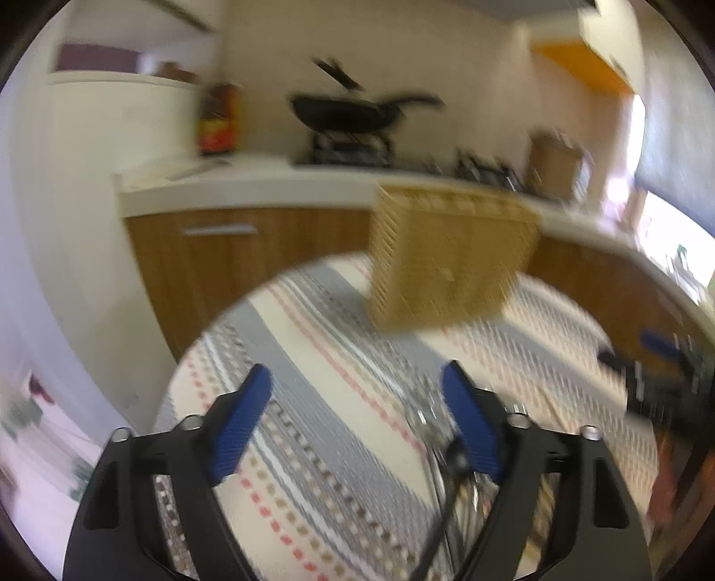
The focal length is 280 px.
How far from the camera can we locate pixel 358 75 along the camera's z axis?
743mm

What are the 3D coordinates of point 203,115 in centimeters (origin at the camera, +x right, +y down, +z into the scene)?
(-47.3, -55.5, 61.1)

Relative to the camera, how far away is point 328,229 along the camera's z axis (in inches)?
19.24

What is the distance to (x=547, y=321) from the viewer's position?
0.34 meters

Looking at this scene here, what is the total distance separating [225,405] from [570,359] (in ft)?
1.26

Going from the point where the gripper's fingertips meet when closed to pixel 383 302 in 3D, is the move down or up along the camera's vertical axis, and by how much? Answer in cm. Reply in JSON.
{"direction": "up", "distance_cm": 2.9}

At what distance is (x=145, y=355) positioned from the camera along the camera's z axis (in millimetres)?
479

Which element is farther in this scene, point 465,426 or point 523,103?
point 523,103

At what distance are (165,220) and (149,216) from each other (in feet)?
0.13

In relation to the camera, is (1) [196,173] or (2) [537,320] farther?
(1) [196,173]

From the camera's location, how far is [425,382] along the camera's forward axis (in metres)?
0.25

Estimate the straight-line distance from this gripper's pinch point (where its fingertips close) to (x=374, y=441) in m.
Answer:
0.11

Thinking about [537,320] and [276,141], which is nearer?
[537,320]

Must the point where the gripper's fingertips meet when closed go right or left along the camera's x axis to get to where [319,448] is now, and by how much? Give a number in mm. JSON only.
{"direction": "left", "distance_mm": 30}

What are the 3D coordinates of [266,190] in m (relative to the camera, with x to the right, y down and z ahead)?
(-0.150, -0.174, 0.414)

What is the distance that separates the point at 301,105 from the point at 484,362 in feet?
2.12

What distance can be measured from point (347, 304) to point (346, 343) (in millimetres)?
64

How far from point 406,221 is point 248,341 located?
0.20m

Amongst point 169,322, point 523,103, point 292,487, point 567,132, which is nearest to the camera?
point 292,487

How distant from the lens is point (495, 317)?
1.101 ft

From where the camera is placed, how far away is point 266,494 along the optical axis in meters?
0.15

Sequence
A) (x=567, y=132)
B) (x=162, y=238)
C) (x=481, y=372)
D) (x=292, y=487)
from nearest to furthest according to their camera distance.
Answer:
1. (x=292, y=487)
2. (x=481, y=372)
3. (x=162, y=238)
4. (x=567, y=132)

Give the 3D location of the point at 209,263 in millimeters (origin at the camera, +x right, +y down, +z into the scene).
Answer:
(-291, -64, 484)

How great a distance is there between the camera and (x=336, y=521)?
5.63 inches

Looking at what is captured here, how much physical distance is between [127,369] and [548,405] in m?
0.70

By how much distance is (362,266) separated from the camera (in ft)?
1.32

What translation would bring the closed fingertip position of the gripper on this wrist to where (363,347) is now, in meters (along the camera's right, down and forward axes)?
(0.006, 0.018, 0.150)
